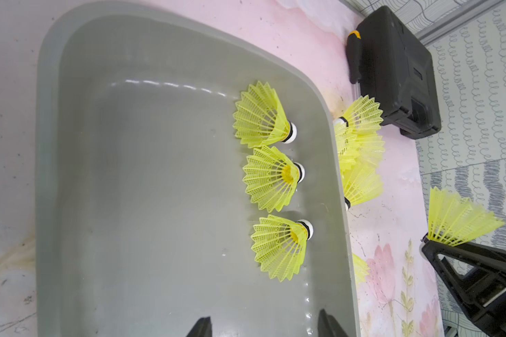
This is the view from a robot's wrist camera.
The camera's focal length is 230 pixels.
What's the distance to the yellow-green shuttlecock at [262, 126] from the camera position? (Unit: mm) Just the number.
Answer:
257
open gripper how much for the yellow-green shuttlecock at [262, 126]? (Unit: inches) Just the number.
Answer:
2.4
